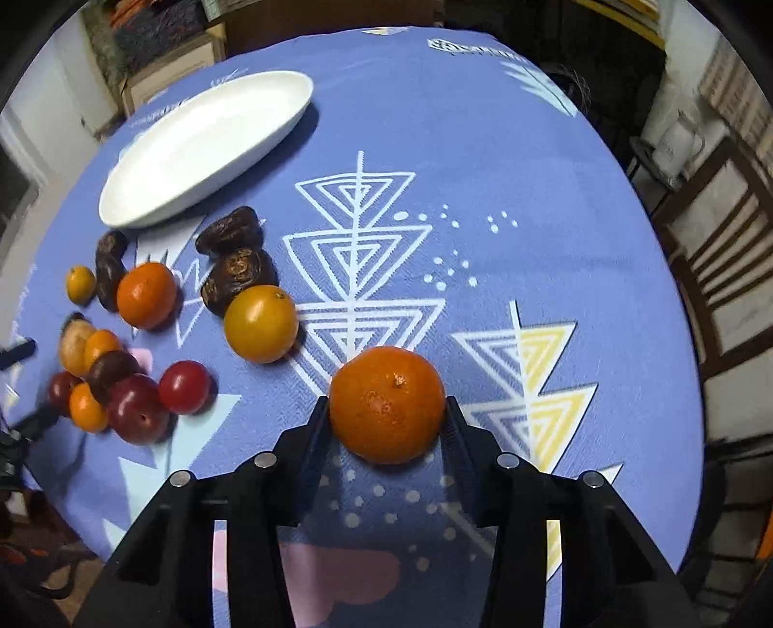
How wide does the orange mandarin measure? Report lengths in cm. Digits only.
4.2
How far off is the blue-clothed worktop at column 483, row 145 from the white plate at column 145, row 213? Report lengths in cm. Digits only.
26.9
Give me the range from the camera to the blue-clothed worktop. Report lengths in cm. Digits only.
20.0
